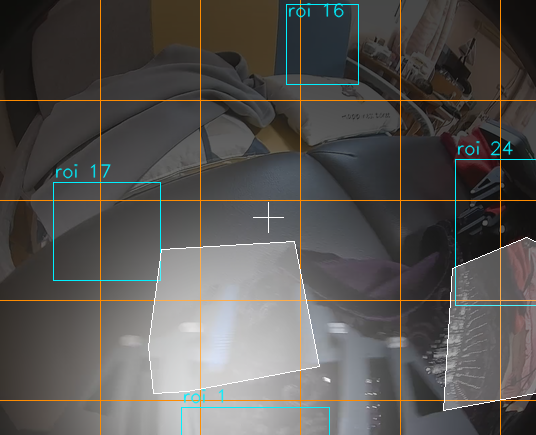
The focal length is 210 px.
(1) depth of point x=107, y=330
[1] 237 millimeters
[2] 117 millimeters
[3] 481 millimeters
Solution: [2]
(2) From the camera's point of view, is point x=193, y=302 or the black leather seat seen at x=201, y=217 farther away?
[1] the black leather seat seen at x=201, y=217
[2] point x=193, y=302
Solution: [1]
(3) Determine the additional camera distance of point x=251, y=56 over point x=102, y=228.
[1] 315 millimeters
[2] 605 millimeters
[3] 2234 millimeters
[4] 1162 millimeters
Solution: [1]
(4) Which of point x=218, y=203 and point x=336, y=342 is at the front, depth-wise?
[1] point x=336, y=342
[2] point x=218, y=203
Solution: [1]
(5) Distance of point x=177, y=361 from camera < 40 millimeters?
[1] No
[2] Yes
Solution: [1]
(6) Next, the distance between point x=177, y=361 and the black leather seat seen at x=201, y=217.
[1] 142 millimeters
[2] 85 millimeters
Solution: [1]
